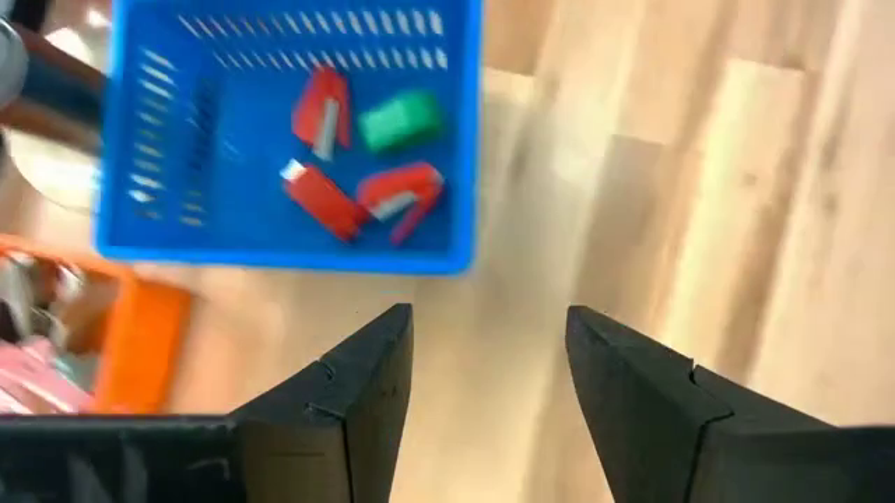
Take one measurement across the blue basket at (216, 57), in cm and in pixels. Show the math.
True size ≈ 15.3 cm
Edges: (105, 127), (476, 137)
Apparent size = √((476 - 105)² + (137 - 127)²) = 371 px
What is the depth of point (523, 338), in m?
0.218
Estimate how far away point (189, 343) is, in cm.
23.3
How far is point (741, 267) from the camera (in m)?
0.210
